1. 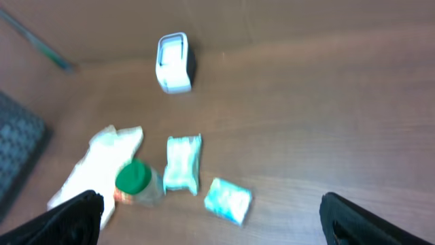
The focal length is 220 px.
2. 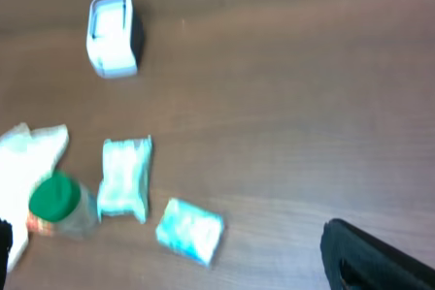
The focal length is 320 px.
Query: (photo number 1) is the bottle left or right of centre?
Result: left
